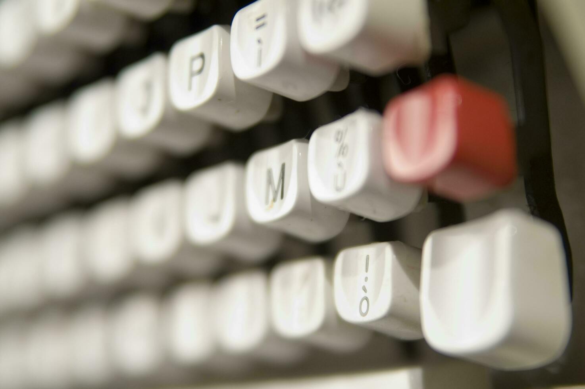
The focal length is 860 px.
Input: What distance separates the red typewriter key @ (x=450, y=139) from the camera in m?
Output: around 0.100 m
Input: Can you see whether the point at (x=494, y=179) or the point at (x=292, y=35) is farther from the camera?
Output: the point at (x=292, y=35)
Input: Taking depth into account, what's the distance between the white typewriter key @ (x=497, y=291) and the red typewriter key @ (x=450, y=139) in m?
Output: around 0.018 m
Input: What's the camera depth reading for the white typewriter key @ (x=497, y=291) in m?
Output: around 0.099 m
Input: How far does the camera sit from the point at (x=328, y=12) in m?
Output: around 0.116 m
